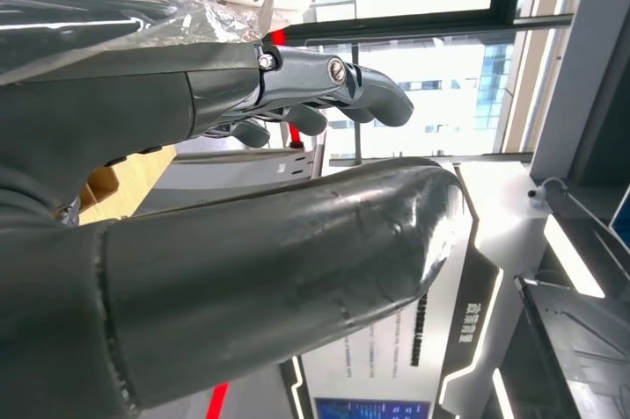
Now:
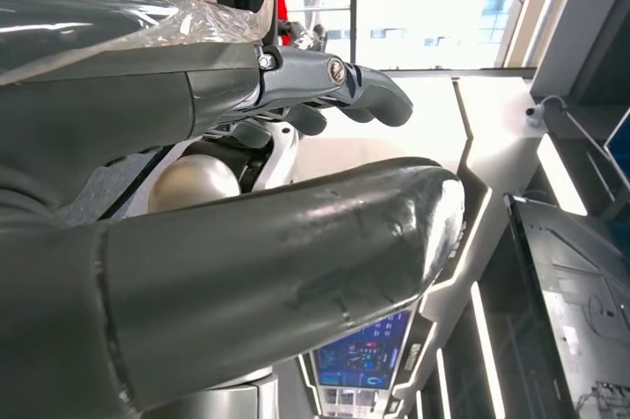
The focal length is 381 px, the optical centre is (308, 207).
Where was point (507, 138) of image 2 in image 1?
[512, 219]
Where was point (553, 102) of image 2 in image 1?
[554, 184]
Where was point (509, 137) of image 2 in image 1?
[514, 218]
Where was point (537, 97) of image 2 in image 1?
[537, 179]
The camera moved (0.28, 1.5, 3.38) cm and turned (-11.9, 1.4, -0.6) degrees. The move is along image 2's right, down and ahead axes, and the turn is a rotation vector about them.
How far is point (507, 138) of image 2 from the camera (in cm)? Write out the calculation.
Same point in image 1: (512, 219)
Lens distortion: small
With the camera's turn undone = (512, 219) rotated by (11.9, -1.4, 0.6) degrees = (503, 142)
Shift in x = 503 - 507 = -4 px, too small to triangulate
Estimated depth ≈ 179.4 cm
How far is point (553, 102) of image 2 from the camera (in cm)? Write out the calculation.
Same point in image 1: (554, 184)
Lens distortion: small
With the camera's turn undone = (554, 184) rotated by (11.9, -1.4, 0.6) degrees = (550, 106)
Shift in y = 106 - 102 = 4 px, too small to triangulate
Estimated depth ≈ 190.0 cm
